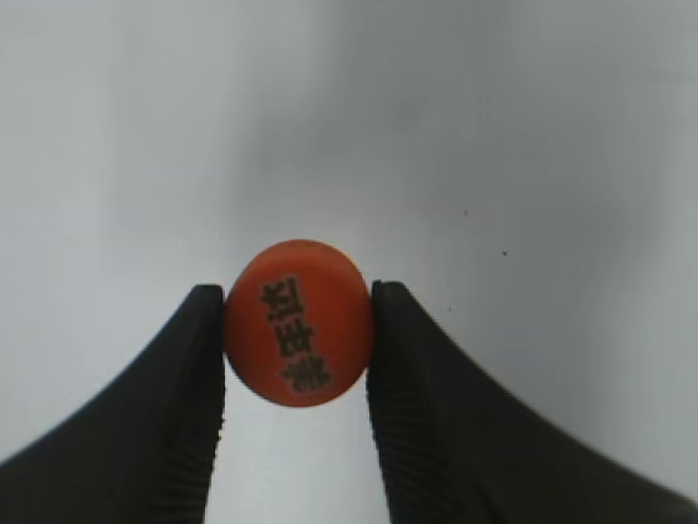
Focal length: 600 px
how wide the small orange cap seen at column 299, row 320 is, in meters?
~0.026 meters

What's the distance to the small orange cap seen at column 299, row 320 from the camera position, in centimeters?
~10.5 centimeters

